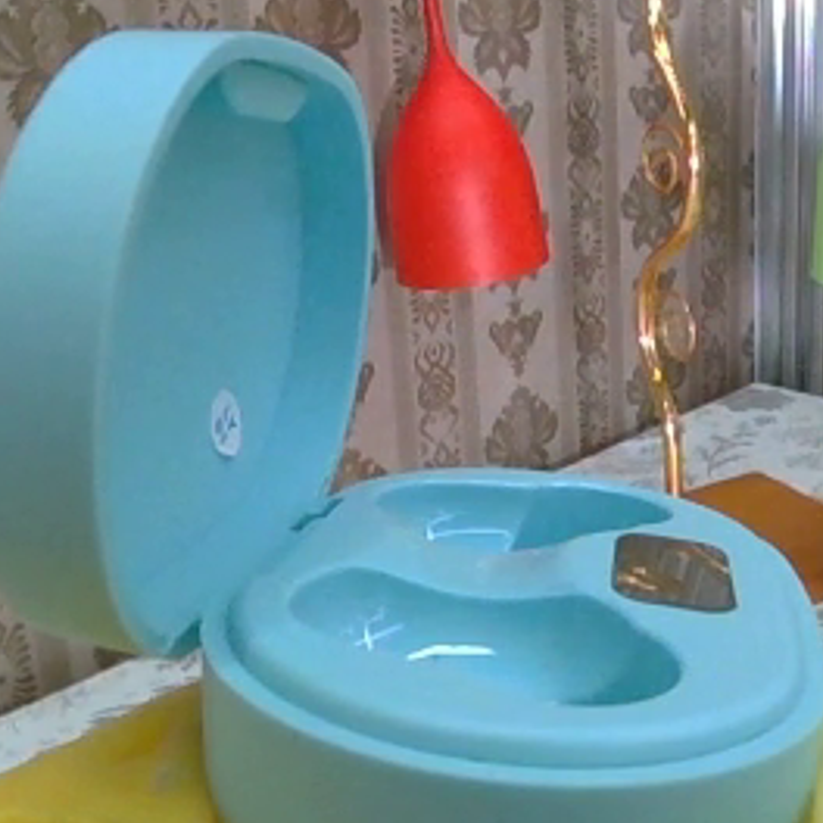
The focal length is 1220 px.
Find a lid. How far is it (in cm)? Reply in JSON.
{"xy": [166, 385], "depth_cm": 8.2}
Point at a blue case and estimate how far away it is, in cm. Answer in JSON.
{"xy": [494, 743], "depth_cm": 6.0}
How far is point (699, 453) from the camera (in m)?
0.82
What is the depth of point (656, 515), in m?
0.10
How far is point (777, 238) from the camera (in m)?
0.96
